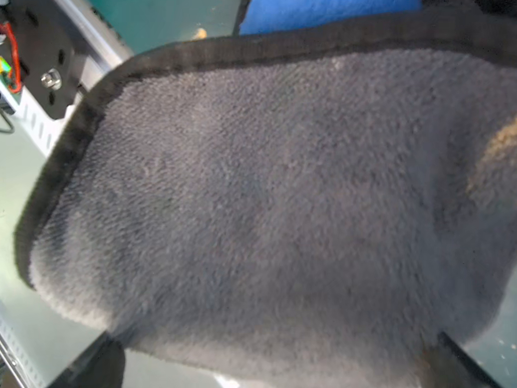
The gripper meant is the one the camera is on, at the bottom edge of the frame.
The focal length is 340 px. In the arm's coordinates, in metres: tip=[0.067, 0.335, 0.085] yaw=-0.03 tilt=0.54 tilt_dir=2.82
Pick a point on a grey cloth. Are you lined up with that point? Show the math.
Grey cloth: pixel (297, 214)
Going straight down, the gripper lands at: (264, 355)
Gap right in the picture ≈ 0.002 m
Gap up in the picture ≈ 0.035 m
Picture right, in the arm's axes = (cos(yaw), sin(yaw)) = (cos(-0.03), sin(-0.03)) = (1.000, -0.030)
Picture up, in the arm's axes = (-sin(yaw), cos(yaw)) = (0.030, 1.000)
Move = gap right · picture right + gap up · picture up = 0.002 · (1.000, -0.030) + 0.035 · (0.030, 1.000) = (0.003, 0.035) m
Goal = tip + move = (0.067, 0.335) + (0.003, 0.035) = (0.070, 0.370) m
Length of the move = √(0.003² + 0.035²) = 0.035 m
Lined up (within 0.02 m)? 0.035 ≥ 0.02, so no
